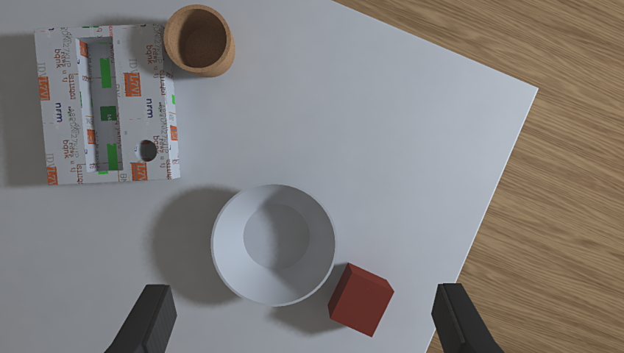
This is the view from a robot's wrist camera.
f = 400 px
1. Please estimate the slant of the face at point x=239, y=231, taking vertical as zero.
36°
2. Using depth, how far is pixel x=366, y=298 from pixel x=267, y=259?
0.09 m
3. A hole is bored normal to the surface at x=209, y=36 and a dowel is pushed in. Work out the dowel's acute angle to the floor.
90°
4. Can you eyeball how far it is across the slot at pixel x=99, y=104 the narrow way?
0.03 m
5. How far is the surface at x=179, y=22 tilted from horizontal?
88°
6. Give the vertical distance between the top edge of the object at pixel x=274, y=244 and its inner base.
0.03 m
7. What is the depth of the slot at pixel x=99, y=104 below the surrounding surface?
0.02 m
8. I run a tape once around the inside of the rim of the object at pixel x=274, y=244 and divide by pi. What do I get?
0.10 m
